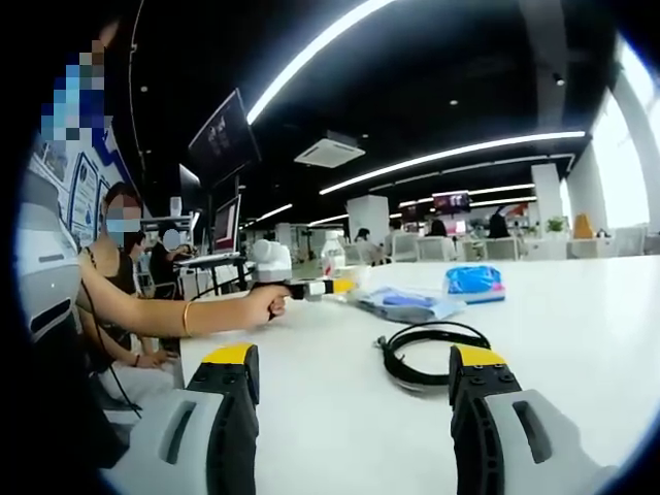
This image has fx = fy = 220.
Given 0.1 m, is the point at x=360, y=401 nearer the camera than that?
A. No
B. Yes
A.
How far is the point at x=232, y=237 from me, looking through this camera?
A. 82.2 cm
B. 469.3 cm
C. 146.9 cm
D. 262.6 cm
A.
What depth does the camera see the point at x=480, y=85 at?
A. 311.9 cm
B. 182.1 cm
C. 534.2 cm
B.
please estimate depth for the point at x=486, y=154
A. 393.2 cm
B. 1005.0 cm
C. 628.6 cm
A.
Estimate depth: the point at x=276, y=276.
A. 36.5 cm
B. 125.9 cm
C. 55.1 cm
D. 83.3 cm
A.
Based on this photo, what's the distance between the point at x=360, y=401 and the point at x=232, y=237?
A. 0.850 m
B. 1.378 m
A.
